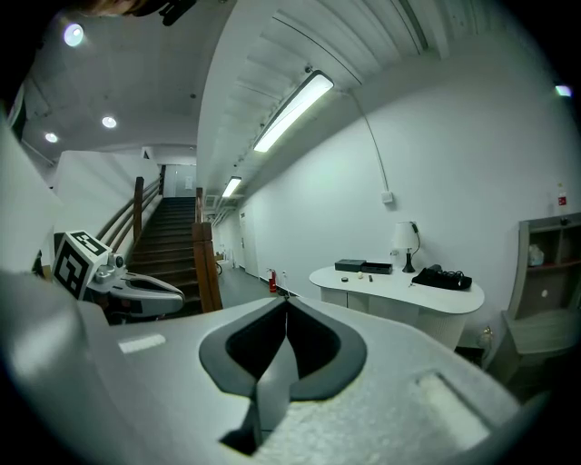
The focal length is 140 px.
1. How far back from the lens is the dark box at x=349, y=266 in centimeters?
107 centimetres
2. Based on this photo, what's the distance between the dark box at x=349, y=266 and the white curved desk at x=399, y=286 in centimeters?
46 centimetres
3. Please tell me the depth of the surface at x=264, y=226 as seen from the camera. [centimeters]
294 centimetres
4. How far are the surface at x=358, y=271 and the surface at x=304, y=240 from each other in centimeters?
98 centimetres
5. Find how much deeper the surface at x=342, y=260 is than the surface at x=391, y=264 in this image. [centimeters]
33 centimetres
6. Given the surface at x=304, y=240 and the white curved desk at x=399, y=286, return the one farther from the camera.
The surface at x=304, y=240
